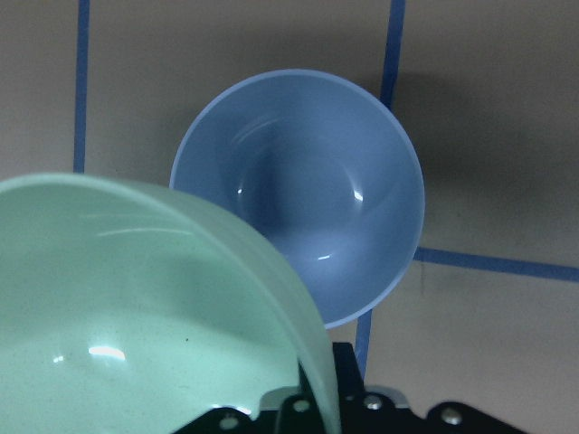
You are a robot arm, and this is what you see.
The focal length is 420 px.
Prompt: Out of point (75, 137) and point (136, 319), which one is the farther away?
Response: point (75, 137)

Prompt: How far off is point (251, 387) from whoever took this picture (millimetres)? No need to be exact.
Response: approximately 181 millimetres

Prompt: distance camera point (447, 337)
In millimetres, please. No need to be exact.
Response: approximately 307 millimetres

Prompt: dist point (197, 95) to point (136, 319) (millimetres)? No need to be exact.
Response: approximately 193 millimetres

Prompt: How far is point (166, 196) from where the picture was taken (millimetres)? No need to be exact.
Response: approximately 146 millimetres

